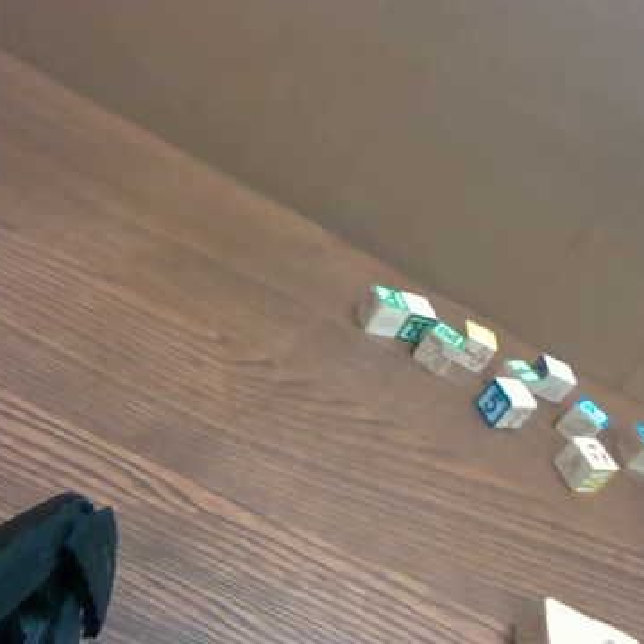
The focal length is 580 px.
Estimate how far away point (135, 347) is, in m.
0.339
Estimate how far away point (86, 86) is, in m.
0.597
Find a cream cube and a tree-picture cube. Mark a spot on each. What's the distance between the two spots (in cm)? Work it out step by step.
Cream cube: pixel (440, 346), depth ≈ 47.6 cm
Tree-picture cube: pixel (584, 421), depth ≈ 50.2 cm
Offset in the image plane ≈ 14.3 cm
Depth offset = 50.2 − 47.6 = 2.6 cm
Total distance = √(offset in the image plane² + depth offset²) = √(14.3² + 2.6²) = 14.5 cm
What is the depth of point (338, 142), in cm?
58.3
